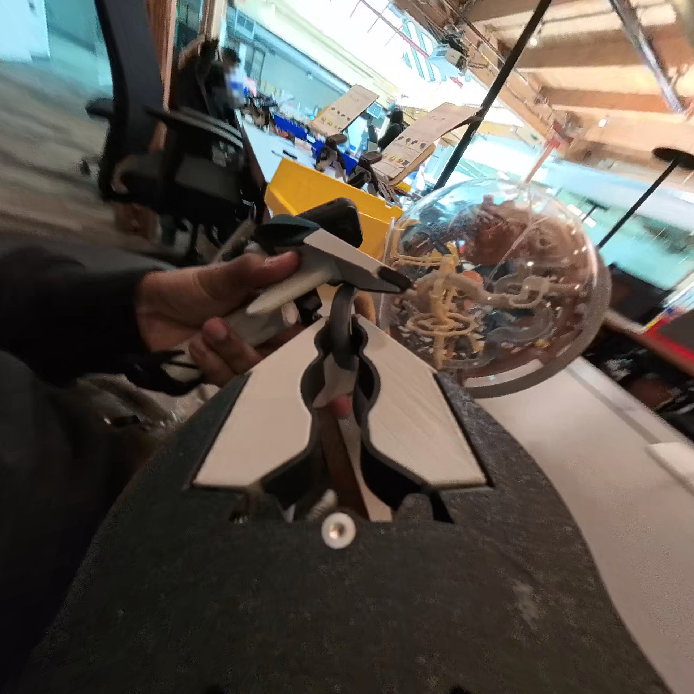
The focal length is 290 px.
Operator: Depth to the spot at (685, 15), please.
Robot: 6.7 ft
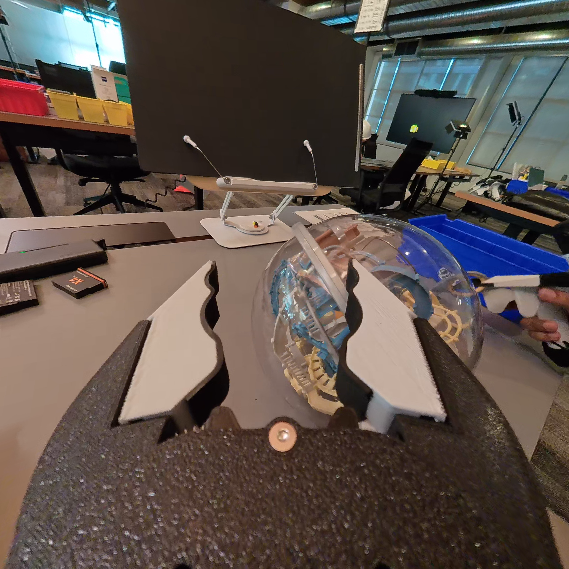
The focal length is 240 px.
Operator: Depth to the spot at (436, 206), please.
Robot: 15.1 ft
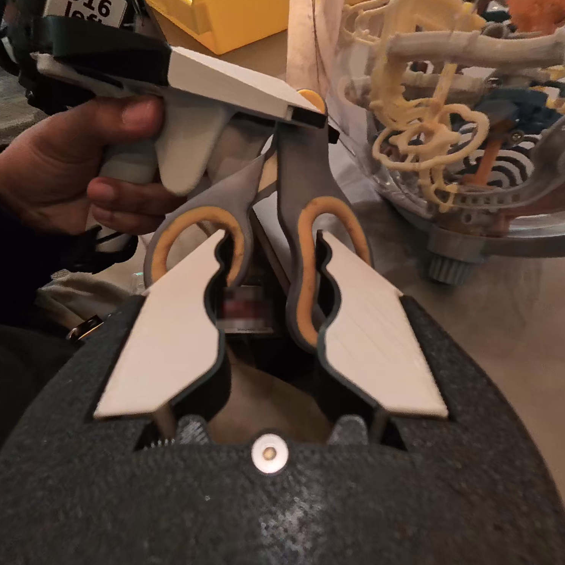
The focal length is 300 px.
Operator: Depth to the spot at (225, 29), please.
Robot: 1.0 ft
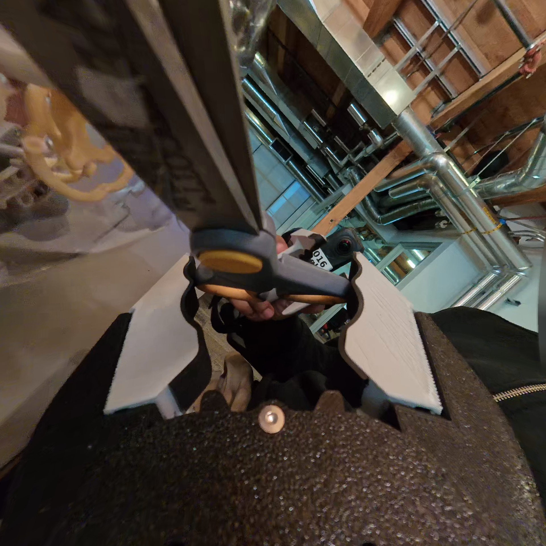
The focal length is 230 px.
Operator: Depth to the spot at (242, 64), please.
Robot: 12.7 ft
